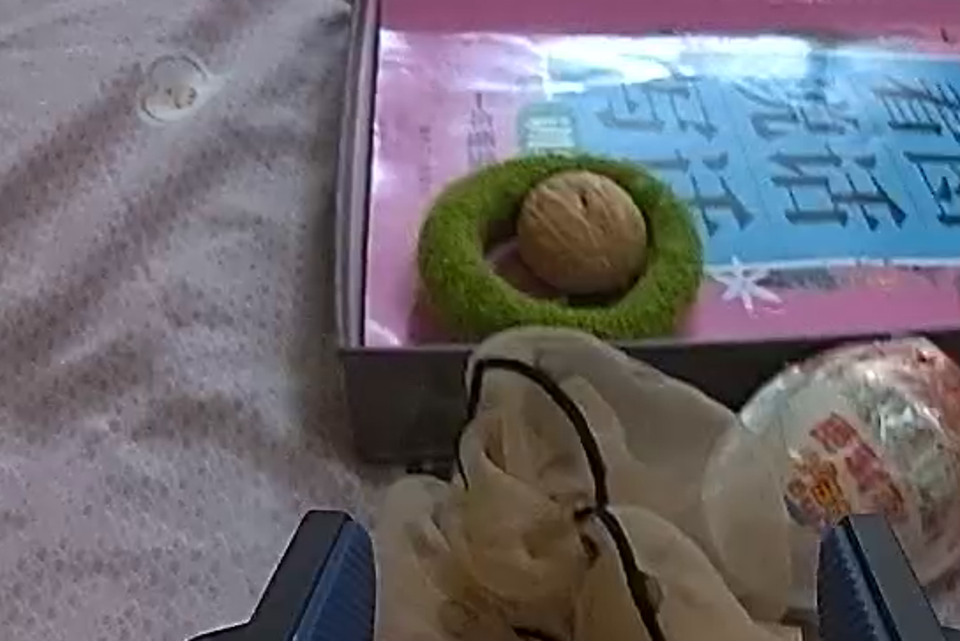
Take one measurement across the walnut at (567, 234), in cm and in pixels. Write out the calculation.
Actual size ~ 3.4 cm
Edges: (516, 234), (648, 234)
Size in pixels = 648 - 516 = 132 px
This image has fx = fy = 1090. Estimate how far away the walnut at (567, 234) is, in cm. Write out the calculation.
Distance from the camera = focal length * actual size / size in pixels = 1090 * 3.4 / 132 = 28.1 cm
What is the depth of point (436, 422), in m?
0.247
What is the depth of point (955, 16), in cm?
42.6
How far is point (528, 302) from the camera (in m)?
0.261
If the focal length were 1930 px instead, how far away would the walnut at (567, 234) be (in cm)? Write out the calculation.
Distance from the camera = focal length * actual size / size in pixels = 1930 * 3.4 / 132 = 49.7 cm
